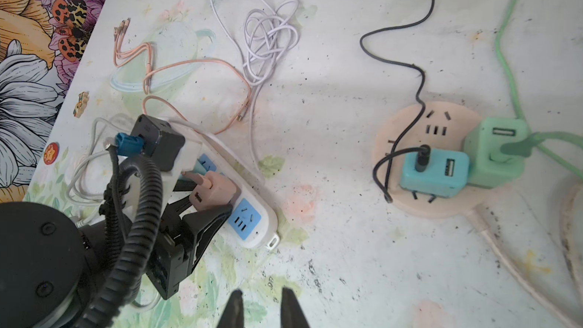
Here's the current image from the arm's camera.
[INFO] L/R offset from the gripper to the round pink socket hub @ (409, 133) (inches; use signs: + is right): 5.7
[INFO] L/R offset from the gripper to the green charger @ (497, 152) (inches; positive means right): 6.4
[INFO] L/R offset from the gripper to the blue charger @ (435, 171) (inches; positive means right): 5.1
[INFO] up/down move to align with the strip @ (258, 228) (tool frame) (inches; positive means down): 4.1
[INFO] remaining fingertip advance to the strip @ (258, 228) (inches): 6.2
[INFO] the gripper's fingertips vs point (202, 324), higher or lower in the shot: higher
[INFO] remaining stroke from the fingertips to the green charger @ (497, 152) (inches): 3.5
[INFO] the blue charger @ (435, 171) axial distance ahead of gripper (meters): 0.097
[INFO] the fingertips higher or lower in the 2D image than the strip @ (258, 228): lower
